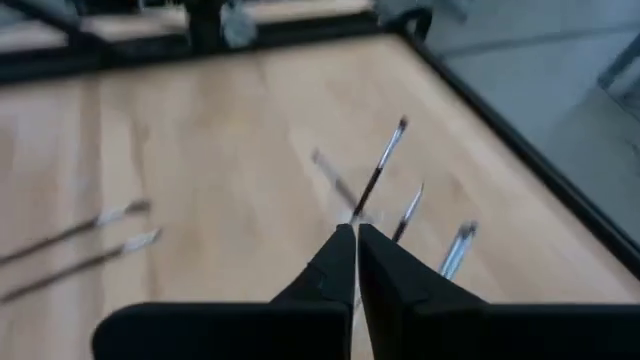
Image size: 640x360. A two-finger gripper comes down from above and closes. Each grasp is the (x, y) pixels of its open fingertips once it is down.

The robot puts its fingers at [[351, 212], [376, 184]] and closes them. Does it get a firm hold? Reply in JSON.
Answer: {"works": false, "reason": "too_narrow"}

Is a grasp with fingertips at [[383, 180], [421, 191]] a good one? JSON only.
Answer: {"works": false, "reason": "misses"}

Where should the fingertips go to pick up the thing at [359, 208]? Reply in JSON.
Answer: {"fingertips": [[356, 188], [378, 198]]}

